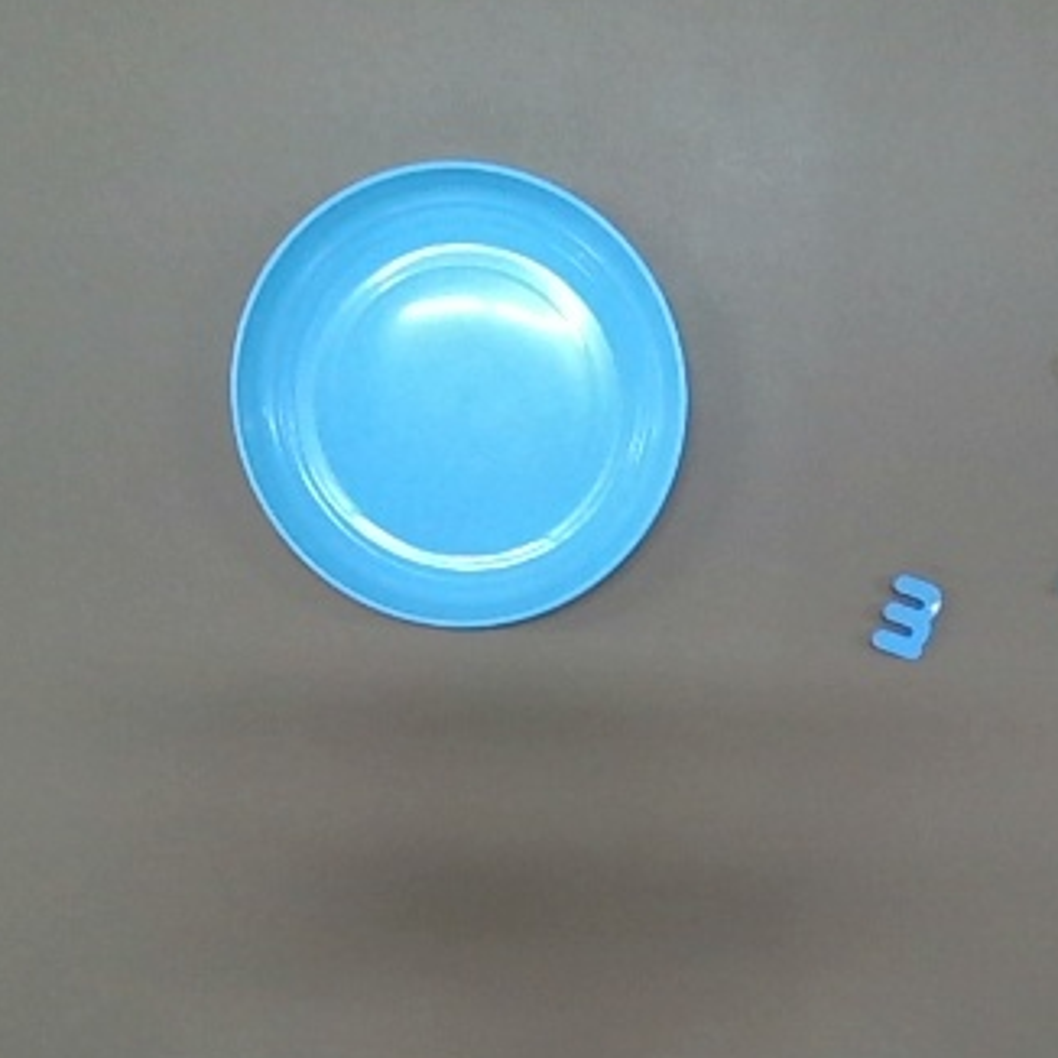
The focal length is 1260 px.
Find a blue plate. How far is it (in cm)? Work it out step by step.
Location: (459, 368)
Edges: (295, 230), (621, 556)
Apparent size = √((621 − 295)² + (556 − 230)²) = 461 px
Real size ≈ 19.7 cm
Depth = focal length × real size ÷ apparent size = 1260 × 19.7 ÷ 461 = 53.8 cm
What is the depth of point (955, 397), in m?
0.57
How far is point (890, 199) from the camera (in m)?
0.55
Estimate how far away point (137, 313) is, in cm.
55.9
